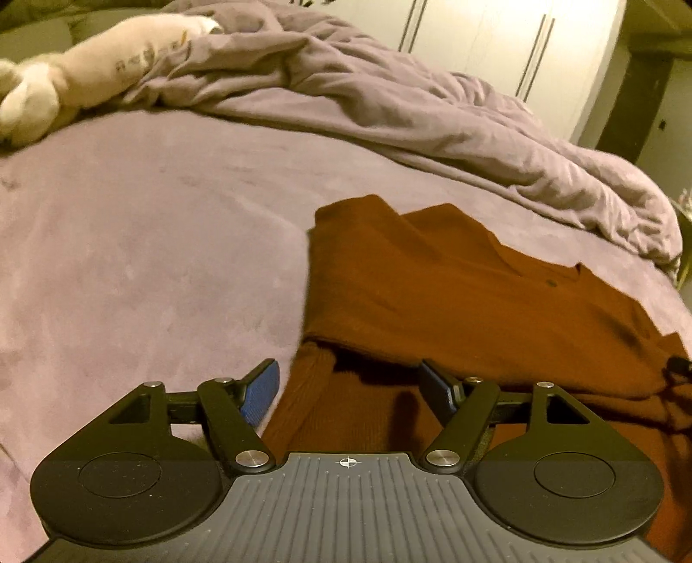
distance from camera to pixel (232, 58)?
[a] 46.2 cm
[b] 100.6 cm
a
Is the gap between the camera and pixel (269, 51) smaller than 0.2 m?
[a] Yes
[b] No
b
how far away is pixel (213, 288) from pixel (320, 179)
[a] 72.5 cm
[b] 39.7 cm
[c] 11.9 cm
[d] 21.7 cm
d
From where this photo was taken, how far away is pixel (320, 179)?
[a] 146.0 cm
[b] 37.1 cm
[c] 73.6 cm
b
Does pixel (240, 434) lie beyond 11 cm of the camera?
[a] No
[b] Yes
a
